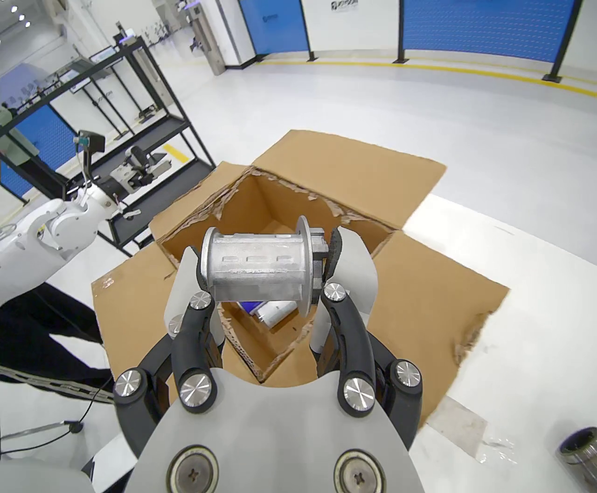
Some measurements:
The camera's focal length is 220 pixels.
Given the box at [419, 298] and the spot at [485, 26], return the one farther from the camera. the spot at [485, 26]
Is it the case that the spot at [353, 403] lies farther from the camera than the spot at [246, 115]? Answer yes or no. no
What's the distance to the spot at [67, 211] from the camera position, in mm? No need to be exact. 426 mm
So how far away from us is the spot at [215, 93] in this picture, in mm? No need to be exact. 3507 mm
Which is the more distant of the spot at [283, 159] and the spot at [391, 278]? the spot at [283, 159]
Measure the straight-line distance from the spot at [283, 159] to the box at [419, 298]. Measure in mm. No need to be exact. 310 mm
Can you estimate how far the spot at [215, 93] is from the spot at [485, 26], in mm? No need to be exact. 3449 mm
